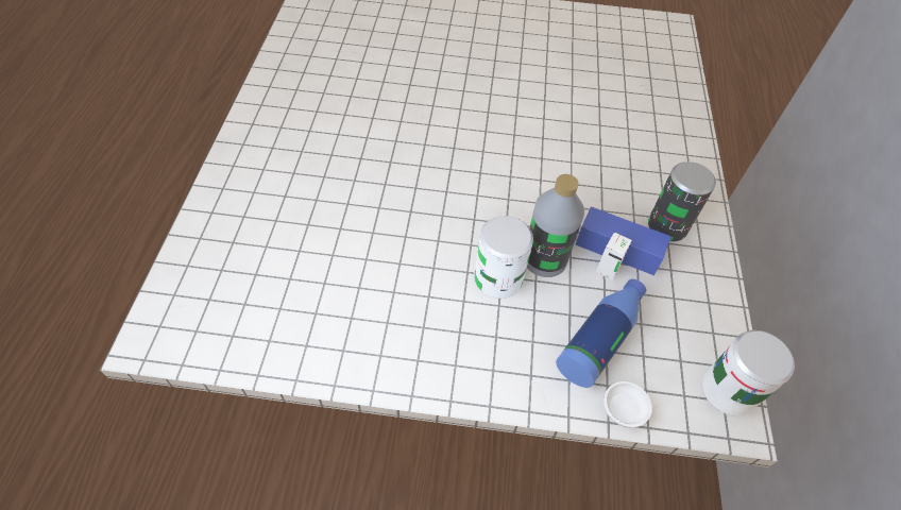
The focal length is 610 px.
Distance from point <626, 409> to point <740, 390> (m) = 0.142
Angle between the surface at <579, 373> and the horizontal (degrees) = 90
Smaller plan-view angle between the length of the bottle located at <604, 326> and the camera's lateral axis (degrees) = 52
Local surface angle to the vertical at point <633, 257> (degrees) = 0
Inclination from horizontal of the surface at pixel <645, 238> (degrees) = 0
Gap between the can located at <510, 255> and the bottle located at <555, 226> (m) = 0.013
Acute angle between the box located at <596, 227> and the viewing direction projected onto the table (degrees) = 68
